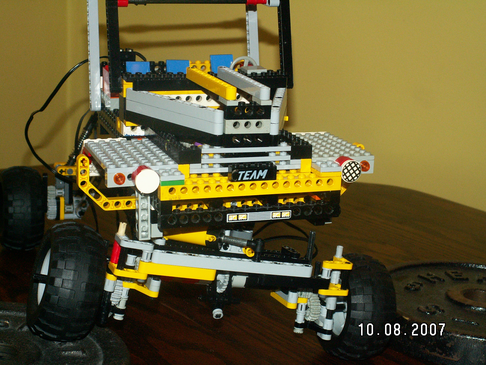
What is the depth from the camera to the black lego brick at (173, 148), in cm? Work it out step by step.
Edge pixels: (146, 136), (200, 161)
True size parallel to the image plane ≈ 4.2 cm
Apparent size = √((200 - 146)² + (161 - 136)²) = 60 px
Focal length ≈ 1010 px
Distance from the camera = focal length · true size / apparent size = 1010 · 4.2 / 60 = 70.7 cm
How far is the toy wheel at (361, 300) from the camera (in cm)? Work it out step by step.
Edge pixels: (377, 260), (348, 360)
True size parallel to the image plane ≈ 7.9 cm
Apparent size = √((377 - 348)² + (360 - 260)²) = 104 px
Distance from the camera = focal length · true size / apparent size = 1010 · 7.9 / 104 = 76.7 cm
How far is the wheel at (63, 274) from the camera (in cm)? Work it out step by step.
Edge pixels: (78, 223), (57, 341)
True size parallel to the image plane ≈ 8.1 cm
Apparent size = √((78 - 57)² + (341 - 223)²) = 120 px
Distance from the camera = focal length · true size / apparent size = 1010 · 8.1 / 120 = 68.2 cm
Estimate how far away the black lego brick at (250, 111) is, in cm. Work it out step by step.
Edge pixels: (223, 110), (270, 110)
True size parallel to the image plane ≈ 3.1 cm
Apparent size = 270 - 223 = 47 px
Distance from the camera = focal length · true size / apparent size = 1010 · 3.1 / 47 = 66.6 cm
